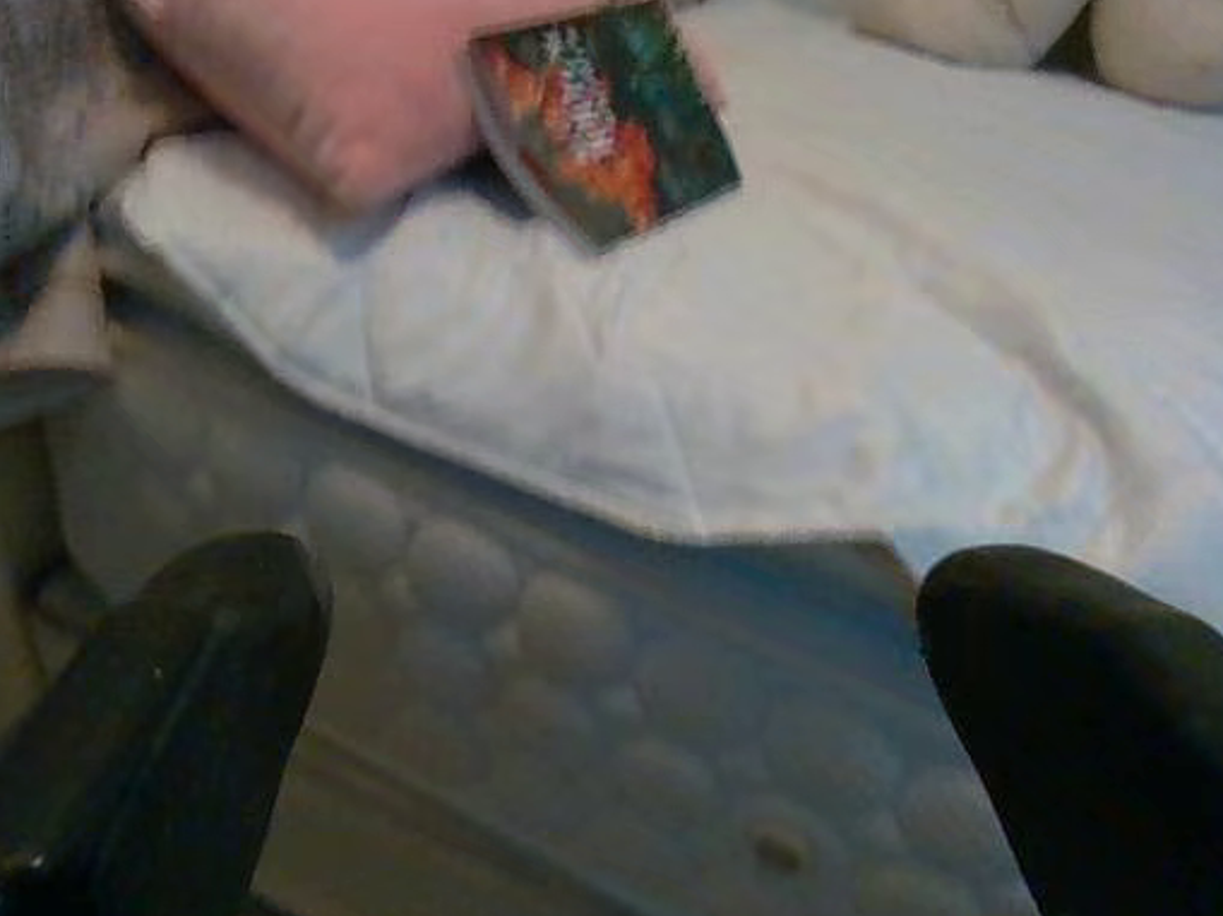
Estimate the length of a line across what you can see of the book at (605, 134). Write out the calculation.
Physical size ~ 13.8 cm
Edge pixels: (554, 21), (648, 229)
Apparent size = sqrt((648 - 554)**2 + (229 - 21)**2) = 228 px
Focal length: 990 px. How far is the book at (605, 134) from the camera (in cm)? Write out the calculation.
Distance from the camera = focal length * physical size / apparent size = 990 * 13.8 / 228 = 59.9 cm
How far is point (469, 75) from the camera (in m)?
0.557
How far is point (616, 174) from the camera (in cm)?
59.3
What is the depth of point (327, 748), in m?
0.651
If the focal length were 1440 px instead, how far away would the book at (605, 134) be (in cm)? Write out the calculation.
Distance from the camera = focal length * physical size / apparent size = 1440 * 13.8 / 228 = 87.2 cm
